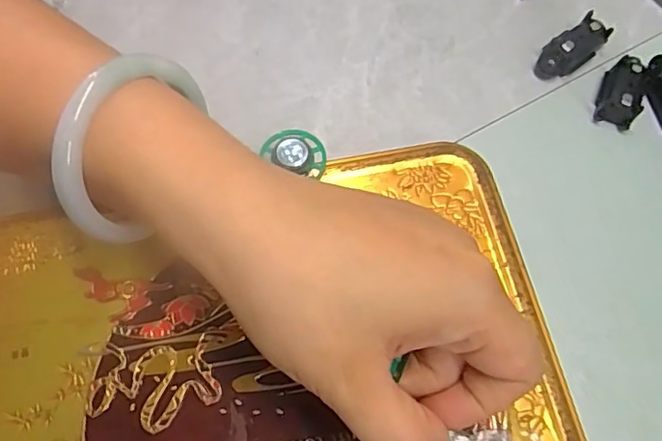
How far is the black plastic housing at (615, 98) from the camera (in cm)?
24.8
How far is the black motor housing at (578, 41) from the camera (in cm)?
25.7
